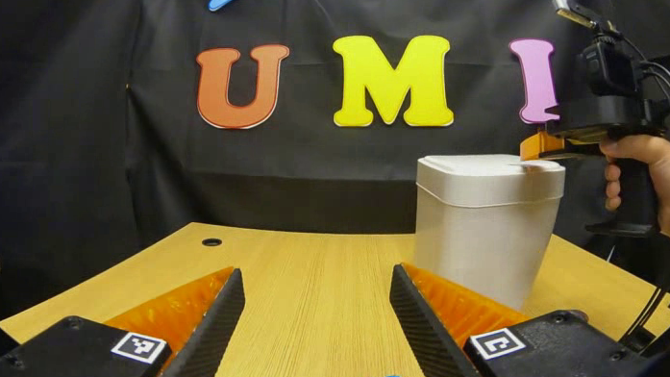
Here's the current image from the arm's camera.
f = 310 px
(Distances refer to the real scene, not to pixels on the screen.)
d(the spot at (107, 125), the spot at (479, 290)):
107 cm.
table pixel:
(306, 291)
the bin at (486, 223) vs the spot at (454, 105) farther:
The spot at (454, 105).
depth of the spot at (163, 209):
91 cm.
